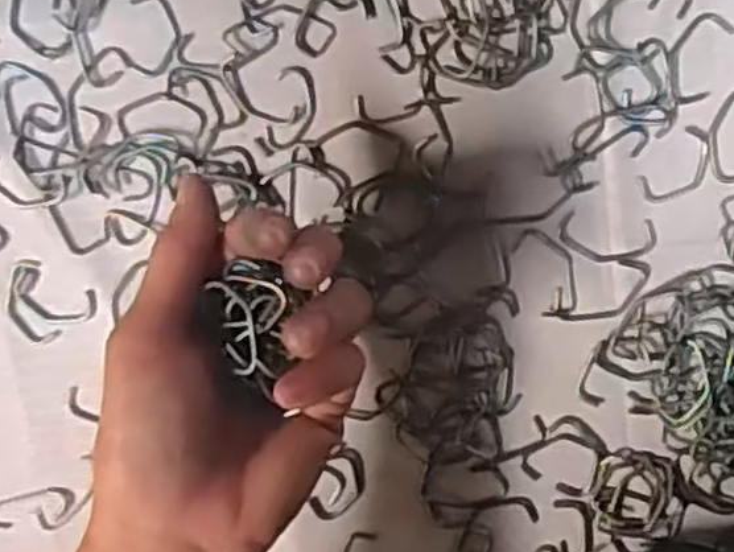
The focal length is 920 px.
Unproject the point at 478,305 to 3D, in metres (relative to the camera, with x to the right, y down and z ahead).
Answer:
(0.045, 0.011, 0.370)

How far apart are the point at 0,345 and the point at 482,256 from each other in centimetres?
20.0

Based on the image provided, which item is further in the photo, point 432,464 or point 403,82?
point 432,464

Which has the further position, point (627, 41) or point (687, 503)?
point (687, 503)

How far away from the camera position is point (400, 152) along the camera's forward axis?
1.176ft

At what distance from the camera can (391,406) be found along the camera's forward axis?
387 millimetres

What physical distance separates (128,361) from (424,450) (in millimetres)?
141

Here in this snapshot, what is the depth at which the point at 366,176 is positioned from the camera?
364 millimetres

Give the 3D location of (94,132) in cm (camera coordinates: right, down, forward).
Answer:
(-10.5, -5.8, 37.5)

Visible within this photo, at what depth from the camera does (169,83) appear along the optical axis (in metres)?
0.365

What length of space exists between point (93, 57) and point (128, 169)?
0.149ft

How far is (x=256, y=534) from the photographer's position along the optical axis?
0.303 meters

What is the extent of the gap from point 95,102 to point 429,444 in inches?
7.45

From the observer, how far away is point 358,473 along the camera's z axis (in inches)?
15.71

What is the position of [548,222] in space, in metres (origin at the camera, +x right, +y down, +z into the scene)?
(0.071, -0.021, 0.356)

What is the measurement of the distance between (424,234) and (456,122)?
46 millimetres

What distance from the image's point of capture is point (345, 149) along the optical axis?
0.363m

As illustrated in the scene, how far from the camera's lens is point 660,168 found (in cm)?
34.3

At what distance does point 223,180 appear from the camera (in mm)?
370

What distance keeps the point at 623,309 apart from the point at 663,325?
17 millimetres
